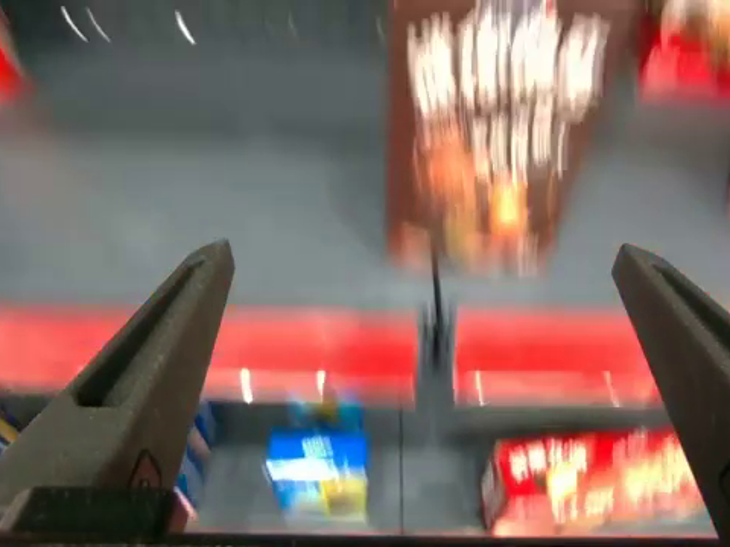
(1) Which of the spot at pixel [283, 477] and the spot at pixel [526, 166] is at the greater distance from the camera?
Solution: Of the spot at pixel [283, 477] and the spot at pixel [526, 166], the more distant from the viewpoint is the spot at pixel [283, 477].
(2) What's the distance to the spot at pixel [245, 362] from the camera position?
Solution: The spot at pixel [245, 362] sits 0.267 meters from the camera.
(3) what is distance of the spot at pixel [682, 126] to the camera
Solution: In this image, the depth of the spot at pixel [682, 126] is roughly 0.370 meters.
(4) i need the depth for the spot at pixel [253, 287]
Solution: The spot at pixel [253, 287] appears at a camera distance of 0.268 meters.
